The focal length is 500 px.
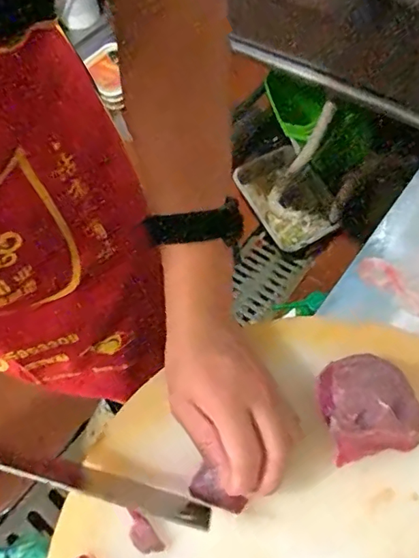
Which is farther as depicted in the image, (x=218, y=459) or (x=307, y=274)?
(x=307, y=274)

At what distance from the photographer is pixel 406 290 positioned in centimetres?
33.4

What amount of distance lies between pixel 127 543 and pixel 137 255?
0.297m

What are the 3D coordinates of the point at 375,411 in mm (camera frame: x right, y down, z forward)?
(106, 84, 315)

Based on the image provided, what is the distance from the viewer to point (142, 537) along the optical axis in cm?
33.8

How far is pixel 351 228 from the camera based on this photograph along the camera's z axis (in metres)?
1.317

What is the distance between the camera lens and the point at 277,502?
1.147 ft

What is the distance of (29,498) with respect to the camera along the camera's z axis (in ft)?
3.734

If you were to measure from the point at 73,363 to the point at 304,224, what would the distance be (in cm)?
89.3

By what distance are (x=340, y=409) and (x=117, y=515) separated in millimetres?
167

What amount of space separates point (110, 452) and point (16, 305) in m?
0.200

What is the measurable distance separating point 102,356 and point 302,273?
825mm

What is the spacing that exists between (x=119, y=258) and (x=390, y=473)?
0.339 metres

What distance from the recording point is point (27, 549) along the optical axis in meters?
0.814

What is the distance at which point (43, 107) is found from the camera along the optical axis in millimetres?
379

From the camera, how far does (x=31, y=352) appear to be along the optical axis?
58.1cm

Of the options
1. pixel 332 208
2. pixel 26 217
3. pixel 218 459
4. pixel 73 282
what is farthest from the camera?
pixel 332 208

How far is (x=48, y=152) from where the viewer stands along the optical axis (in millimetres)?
424

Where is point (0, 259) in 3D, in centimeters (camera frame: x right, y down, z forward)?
(-18.4, -1.8, 45.1)

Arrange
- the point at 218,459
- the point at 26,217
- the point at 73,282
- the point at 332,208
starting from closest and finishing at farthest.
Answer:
1. the point at 218,459
2. the point at 26,217
3. the point at 73,282
4. the point at 332,208

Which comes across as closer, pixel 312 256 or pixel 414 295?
pixel 414 295

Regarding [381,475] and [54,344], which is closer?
[381,475]

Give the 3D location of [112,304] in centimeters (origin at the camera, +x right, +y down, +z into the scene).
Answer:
(-11.0, 2.9, 58.0)
